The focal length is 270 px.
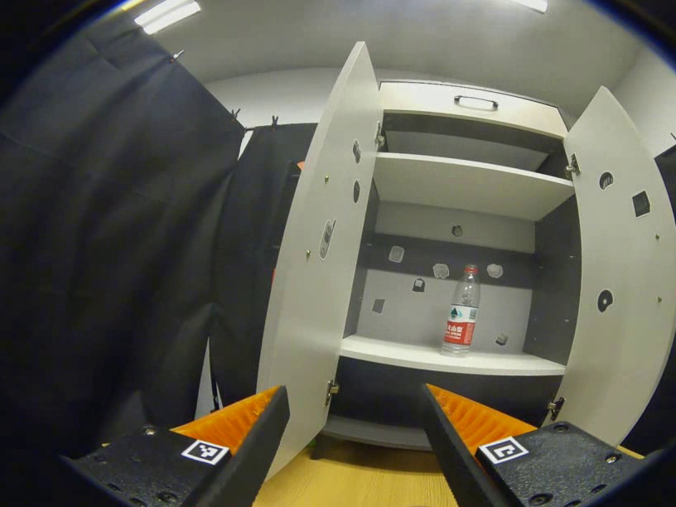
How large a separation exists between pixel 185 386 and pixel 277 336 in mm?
871

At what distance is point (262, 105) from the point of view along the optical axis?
1.408 meters

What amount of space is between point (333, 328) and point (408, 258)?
398 millimetres

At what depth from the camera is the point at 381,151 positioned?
58.4 cm

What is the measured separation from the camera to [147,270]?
2.222 ft

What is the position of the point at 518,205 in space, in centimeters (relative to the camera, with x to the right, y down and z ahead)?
(46.8, -14.7, 56.8)

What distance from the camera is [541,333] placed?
1.600 ft

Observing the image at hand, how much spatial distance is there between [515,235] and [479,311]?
278mm

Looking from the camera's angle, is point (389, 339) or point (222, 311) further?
point (222, 311)

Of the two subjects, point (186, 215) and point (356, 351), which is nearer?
point (356, 351)

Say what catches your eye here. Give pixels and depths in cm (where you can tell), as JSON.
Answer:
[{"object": "wooden tabletop", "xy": [340, 489]}, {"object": "red label", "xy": [461, 311], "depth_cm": 49.2}]

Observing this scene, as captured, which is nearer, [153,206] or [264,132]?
[153,206]

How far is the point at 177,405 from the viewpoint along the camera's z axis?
27.51 inches

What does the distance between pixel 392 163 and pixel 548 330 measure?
22.89 inches

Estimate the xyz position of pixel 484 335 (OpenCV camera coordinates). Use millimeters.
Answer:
(399, 254, 616)

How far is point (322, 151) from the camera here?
27.0 cm

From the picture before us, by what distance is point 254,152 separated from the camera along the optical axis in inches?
43.80

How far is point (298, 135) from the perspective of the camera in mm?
1110
